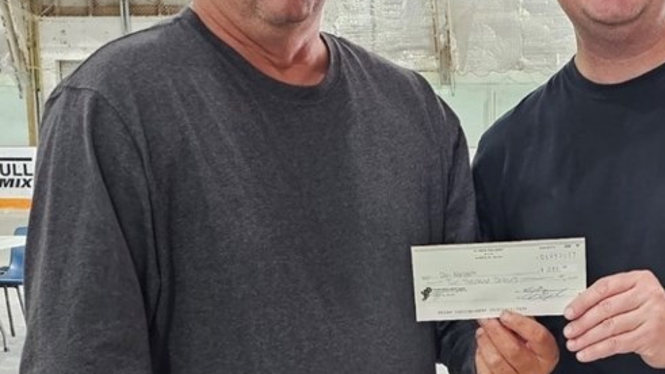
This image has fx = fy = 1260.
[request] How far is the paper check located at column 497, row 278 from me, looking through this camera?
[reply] ~4.6 feet
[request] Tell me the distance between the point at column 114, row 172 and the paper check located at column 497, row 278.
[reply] ~1.4 feet
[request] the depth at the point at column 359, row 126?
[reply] ~4.7 feet
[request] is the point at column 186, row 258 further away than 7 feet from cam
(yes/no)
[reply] No
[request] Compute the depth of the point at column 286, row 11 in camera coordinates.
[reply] ~4.6 feet
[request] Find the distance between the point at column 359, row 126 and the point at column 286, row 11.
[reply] ~0.5 feet
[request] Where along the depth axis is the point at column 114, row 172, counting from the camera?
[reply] ~4.4 feet
